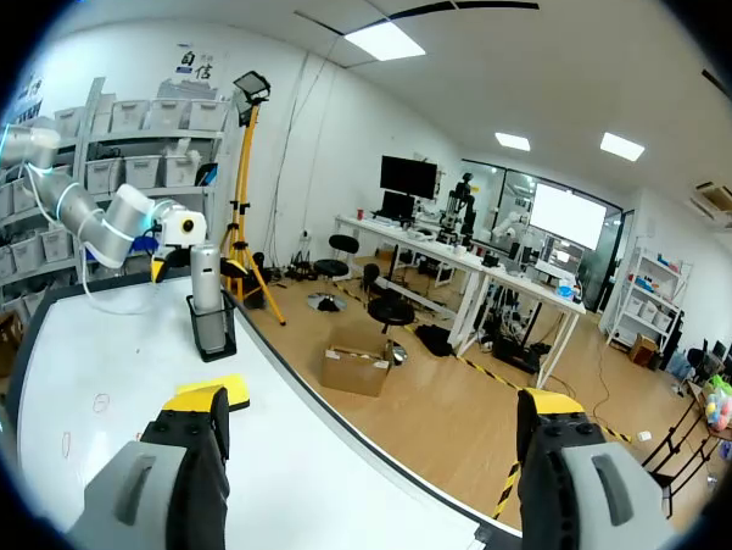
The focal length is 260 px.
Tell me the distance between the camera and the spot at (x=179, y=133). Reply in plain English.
The estimated depth of the spot at (x=179, y=133) from the camera is 4.0 feet.
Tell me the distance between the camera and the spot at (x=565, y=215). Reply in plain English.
The estimated depth of the spot at (x=565, y=215) from the camera is 4.8 feet.
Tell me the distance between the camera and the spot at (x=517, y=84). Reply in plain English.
The estimated depth of the spot at (x=517, y=84) from the camera is 6.0 feet.
